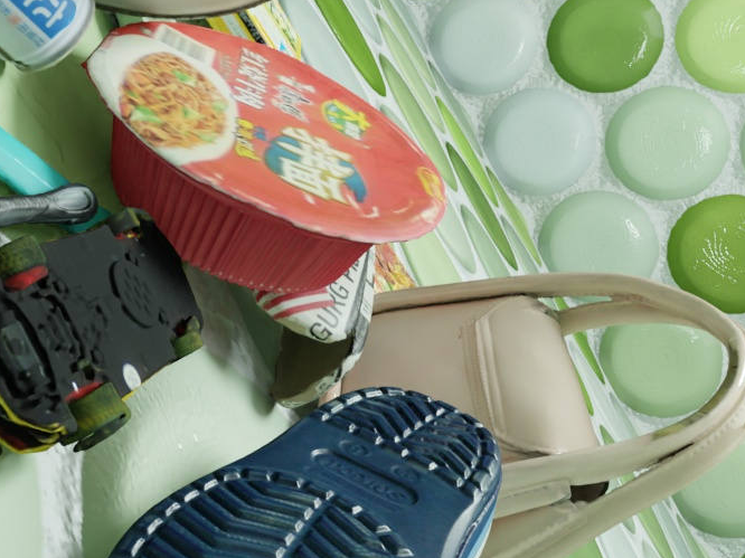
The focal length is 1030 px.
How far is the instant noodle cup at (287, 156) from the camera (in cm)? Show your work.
Opposite edges: (112, 31), (421, 236)
Actual span ≈ 19.0 cm
Span in pixels = √((421 - 112)² + (236 - 31)²) = 371 px
Distance = focal length · actual span / span in pixels = 1030 · 19.0 / 371 = 52.7 cm
